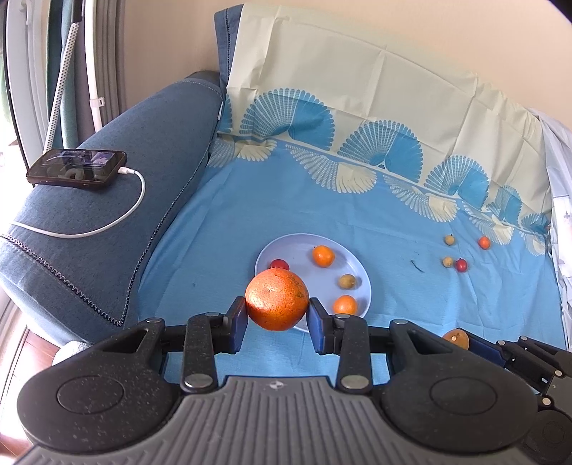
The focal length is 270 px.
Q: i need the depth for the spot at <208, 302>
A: 370 millimetres
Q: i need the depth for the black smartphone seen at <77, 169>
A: 266 millimetres
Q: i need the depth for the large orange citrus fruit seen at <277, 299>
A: 129 millimetres
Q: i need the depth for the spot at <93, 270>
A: 238 millimetres
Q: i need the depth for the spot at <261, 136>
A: 663 millimetres
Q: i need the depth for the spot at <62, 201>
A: 237 millimetres
